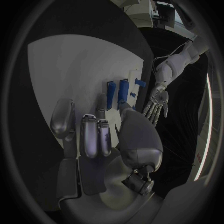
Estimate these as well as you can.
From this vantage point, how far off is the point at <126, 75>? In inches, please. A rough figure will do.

Estimated at 8 in.

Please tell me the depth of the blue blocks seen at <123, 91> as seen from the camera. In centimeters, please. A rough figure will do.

18 cm, roughly.

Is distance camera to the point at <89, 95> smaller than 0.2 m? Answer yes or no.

Yes.

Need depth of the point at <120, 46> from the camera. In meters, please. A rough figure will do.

Estimated at 0.14 m.

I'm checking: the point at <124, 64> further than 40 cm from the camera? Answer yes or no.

No.

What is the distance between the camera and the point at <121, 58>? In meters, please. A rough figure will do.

Approximately 0.15 m.

